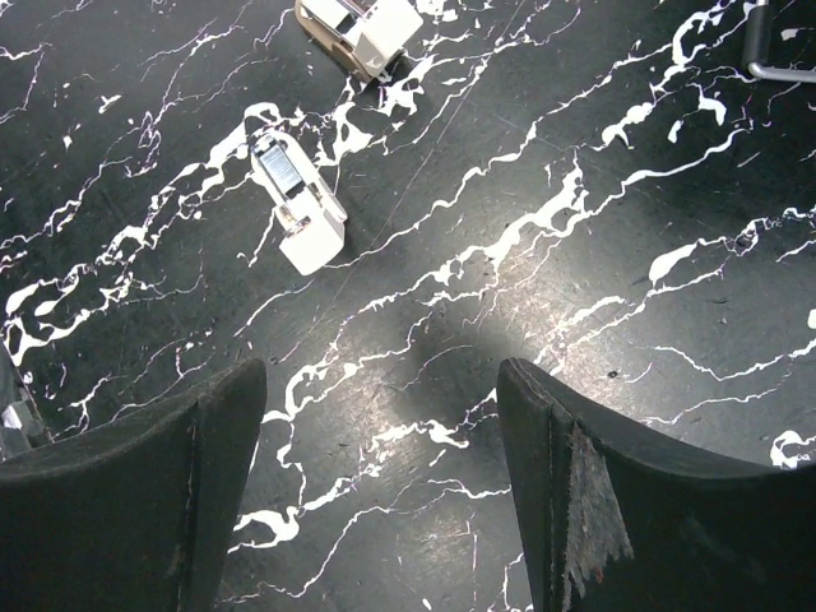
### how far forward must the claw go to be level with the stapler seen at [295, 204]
119 millimetres

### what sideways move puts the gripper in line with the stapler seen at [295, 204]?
47 millimetres left

